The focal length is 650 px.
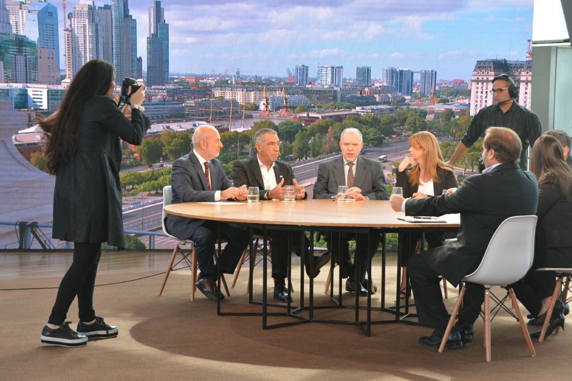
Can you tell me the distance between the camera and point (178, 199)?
5145 millimetres

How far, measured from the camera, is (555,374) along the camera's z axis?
3391 mm

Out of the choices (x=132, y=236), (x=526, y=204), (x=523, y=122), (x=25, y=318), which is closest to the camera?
(x=526, y=204)

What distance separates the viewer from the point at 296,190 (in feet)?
16.9

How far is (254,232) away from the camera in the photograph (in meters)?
5.04

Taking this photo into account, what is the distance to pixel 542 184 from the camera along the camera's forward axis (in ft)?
13.2

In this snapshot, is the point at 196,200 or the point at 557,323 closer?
the point at 557,323

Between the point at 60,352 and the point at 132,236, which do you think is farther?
the point at 132,236

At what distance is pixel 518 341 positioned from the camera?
402cm

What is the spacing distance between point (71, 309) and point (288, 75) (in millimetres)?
4531

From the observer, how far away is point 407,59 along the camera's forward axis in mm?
8070

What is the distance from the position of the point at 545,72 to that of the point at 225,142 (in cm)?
382

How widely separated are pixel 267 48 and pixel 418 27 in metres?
1.85

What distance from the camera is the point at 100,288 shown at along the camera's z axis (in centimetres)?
546

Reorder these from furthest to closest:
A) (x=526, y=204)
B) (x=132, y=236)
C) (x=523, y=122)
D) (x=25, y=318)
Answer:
(x=132, y=236) > (x=523, y=122) > (x=25, y=318) > (x=526, y=204)

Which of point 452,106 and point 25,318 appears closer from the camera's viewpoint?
point 25,318

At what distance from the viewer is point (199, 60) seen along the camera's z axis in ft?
26.7

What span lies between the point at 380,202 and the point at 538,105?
318 centimetres

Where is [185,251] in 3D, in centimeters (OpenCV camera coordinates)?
(-117, 71, 759)

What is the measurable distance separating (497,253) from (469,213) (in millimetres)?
265

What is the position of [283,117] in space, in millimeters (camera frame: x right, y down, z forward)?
(-32, -941, 8391)

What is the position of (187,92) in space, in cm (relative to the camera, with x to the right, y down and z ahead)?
(-127, -126, 836)

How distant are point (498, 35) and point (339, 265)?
435cm
